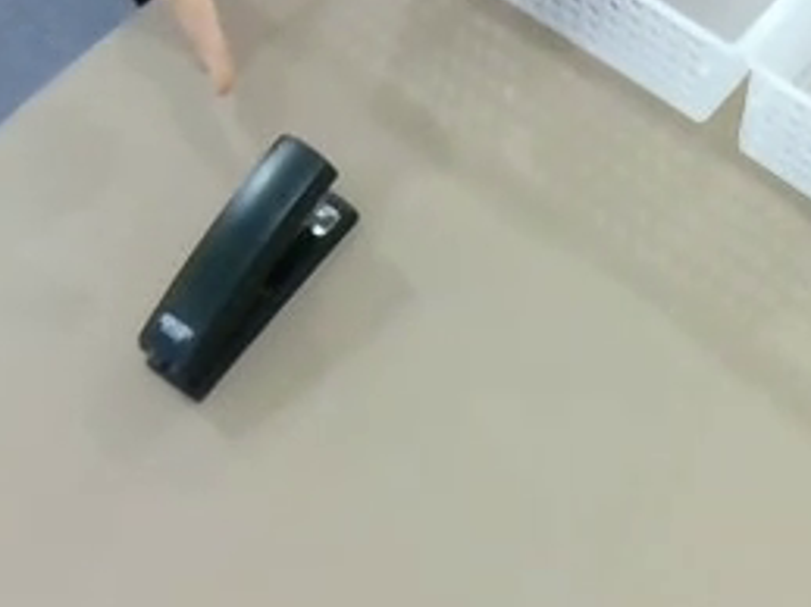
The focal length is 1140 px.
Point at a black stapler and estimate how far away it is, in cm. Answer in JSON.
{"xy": [286, 220], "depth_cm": 48.4}
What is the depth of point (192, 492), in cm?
48.8
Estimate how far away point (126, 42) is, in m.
0.59
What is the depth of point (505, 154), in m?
0.56
